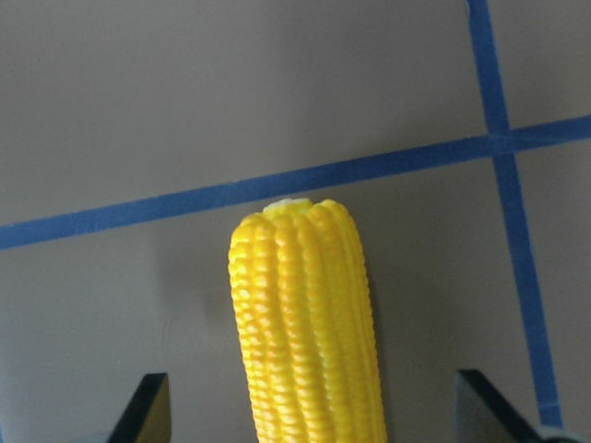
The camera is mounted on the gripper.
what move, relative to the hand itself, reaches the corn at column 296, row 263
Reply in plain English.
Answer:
The displacement from the fingertips to the corn in the end-effector frame is 0.4 cm to the left, 4.1 cm up and 0.2 cm forward.
